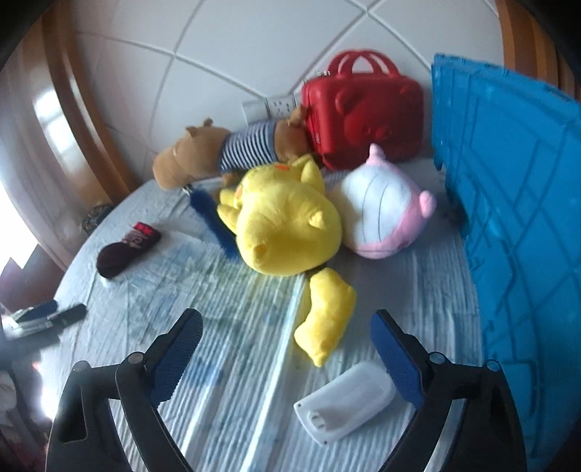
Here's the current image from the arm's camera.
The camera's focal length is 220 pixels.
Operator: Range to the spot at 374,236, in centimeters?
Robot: approximately 27.3 centimeters
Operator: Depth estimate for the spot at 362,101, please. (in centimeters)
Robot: approximately 37.0 centimeters
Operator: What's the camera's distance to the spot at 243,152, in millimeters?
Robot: approximately 505 millimeters
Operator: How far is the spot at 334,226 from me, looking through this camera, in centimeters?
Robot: approximately 28.3 centimeters
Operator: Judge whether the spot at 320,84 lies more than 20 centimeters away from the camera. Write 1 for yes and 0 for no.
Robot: 1
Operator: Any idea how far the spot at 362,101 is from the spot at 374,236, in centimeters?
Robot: approximately 30.5 centimeters
